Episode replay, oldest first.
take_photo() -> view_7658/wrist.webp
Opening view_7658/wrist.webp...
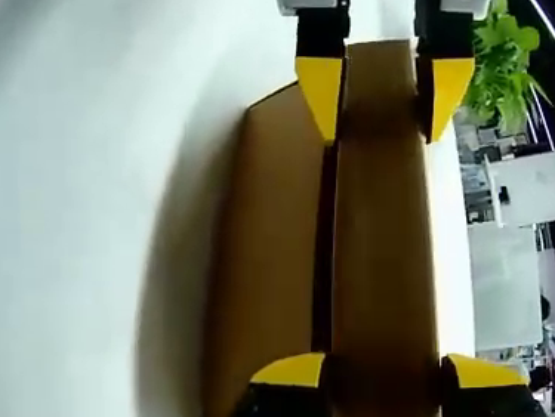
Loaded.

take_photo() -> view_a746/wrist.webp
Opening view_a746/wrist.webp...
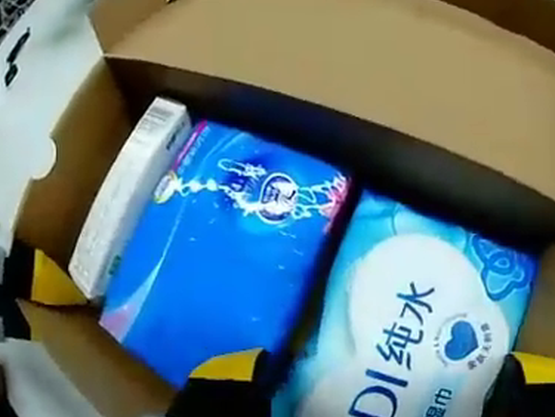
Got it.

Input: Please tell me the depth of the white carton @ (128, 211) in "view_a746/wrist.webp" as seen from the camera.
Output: 16 centimeters
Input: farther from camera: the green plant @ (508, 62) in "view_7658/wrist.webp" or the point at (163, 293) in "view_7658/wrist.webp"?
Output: the green plant @ (508, 62) in "view_7658/wrist.webp"
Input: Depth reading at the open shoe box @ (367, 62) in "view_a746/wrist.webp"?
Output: 13 centimeters
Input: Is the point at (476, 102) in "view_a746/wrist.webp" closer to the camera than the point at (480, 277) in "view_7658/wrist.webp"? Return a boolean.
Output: true
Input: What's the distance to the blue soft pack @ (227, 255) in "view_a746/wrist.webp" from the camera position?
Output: 14 centimeters
